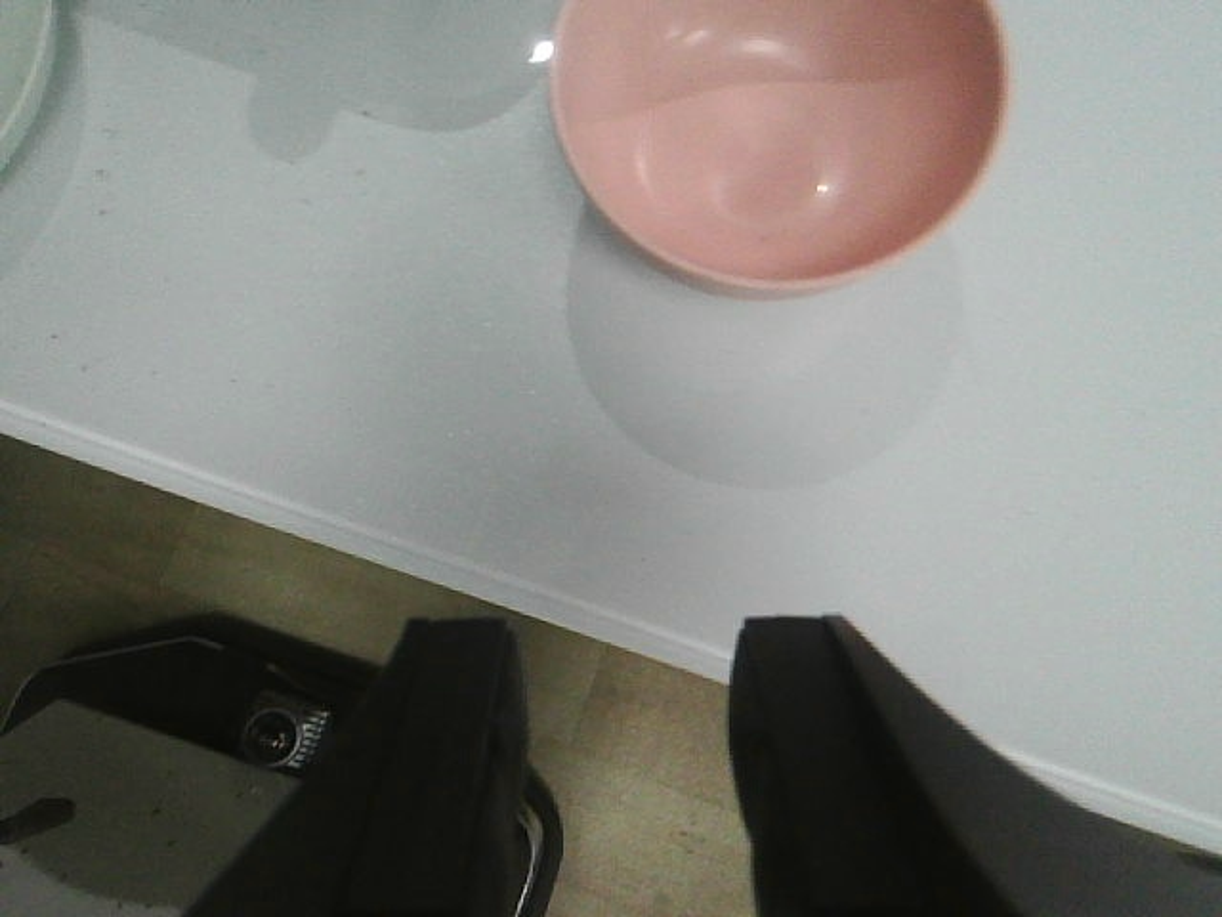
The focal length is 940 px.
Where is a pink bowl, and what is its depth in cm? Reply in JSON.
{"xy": [774, 144], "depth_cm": 32.6}
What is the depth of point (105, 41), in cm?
34.1
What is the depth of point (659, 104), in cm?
32.5
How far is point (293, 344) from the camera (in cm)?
32.1
